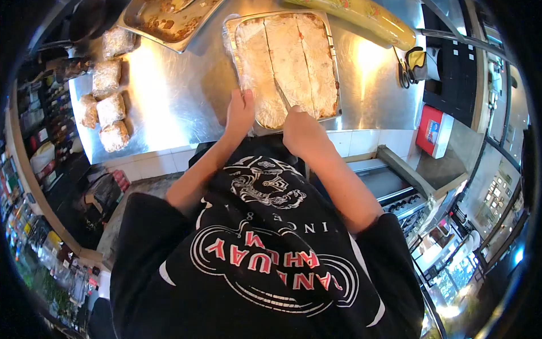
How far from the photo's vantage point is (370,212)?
0.26 meters

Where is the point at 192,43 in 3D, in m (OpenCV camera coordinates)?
(-0.216, -0.351, 0.359)

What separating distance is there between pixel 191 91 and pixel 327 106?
39.6cm

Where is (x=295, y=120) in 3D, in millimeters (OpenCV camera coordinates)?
(42, -85, 295)

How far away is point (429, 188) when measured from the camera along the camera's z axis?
41.56 inches

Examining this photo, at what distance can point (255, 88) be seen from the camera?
0.40 meters

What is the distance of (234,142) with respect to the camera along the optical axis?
370mm

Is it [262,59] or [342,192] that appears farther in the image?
[262,59]

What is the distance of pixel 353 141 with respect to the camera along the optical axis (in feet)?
4.97

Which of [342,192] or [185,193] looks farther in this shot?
[185,193]

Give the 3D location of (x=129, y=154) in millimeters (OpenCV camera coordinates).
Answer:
(-499, -54, 471)

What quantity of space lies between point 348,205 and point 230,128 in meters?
0.28

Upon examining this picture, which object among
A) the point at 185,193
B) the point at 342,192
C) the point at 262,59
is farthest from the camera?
the point at 262,59

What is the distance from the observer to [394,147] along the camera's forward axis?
1.73 m

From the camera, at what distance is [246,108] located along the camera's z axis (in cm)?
36.8

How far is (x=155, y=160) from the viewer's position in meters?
1.26

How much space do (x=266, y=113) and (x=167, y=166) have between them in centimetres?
124.2

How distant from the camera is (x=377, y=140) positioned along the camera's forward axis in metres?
1.63

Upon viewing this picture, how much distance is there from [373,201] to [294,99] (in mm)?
317

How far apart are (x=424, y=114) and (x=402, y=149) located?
1.872 ft

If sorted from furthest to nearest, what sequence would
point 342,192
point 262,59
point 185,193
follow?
point 262,59
point 185,193
point 342,192

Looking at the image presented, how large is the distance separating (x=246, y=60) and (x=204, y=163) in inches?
10.15
